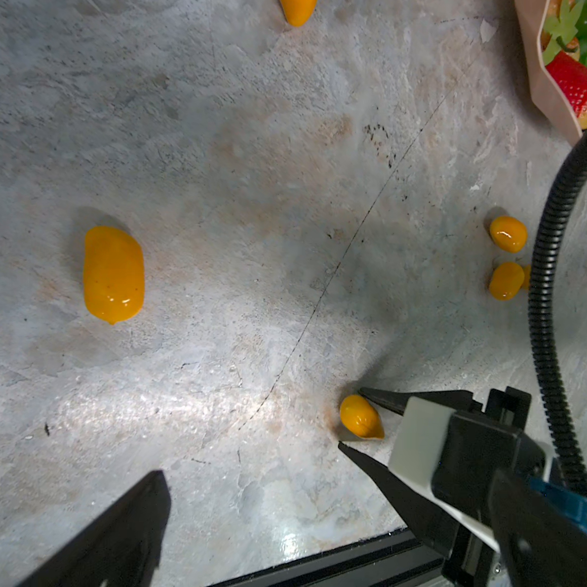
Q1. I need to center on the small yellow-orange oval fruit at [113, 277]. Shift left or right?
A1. left

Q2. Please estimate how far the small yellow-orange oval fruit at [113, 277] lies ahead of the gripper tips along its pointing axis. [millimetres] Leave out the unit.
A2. 70

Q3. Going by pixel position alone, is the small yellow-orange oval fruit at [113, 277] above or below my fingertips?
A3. above

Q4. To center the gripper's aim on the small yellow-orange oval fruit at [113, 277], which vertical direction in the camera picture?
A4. up

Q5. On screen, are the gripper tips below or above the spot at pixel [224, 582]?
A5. above

